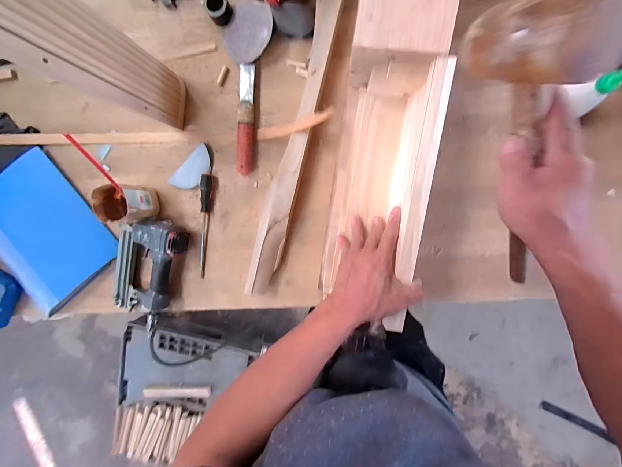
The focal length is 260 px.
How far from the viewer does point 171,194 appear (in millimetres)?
589

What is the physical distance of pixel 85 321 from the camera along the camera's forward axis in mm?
1471

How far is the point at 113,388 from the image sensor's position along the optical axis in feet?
4.934

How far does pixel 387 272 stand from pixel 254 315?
1082 millimetres

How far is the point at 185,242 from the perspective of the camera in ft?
1.847

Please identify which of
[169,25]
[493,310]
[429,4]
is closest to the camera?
[429,4]

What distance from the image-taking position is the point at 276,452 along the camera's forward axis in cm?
22.9

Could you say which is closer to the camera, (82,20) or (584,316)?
(584,316)

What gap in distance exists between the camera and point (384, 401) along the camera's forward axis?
1.071ft

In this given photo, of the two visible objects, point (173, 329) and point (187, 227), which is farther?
point (173, 329)

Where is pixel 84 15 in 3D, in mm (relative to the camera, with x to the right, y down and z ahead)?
(-298, -286, 343)

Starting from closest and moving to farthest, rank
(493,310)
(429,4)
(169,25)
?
(429,4) → (169,25) → (493,310)

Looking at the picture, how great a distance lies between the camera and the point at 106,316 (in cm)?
138.3

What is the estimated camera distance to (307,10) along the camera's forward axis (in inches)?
18.90

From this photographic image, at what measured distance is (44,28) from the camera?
30.4cm

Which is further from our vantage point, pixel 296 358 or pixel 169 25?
pixel 169 25

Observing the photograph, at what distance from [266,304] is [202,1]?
2.075 ft

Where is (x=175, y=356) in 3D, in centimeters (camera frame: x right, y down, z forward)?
(-67.7, 61.5, 130.1)

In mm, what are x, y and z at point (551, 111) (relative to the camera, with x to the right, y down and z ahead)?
(212, -107, 230)

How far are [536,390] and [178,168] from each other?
1823 mm

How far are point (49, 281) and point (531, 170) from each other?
99.4 cm

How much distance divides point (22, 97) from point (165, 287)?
1.806 ft

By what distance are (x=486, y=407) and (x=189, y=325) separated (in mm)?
1597
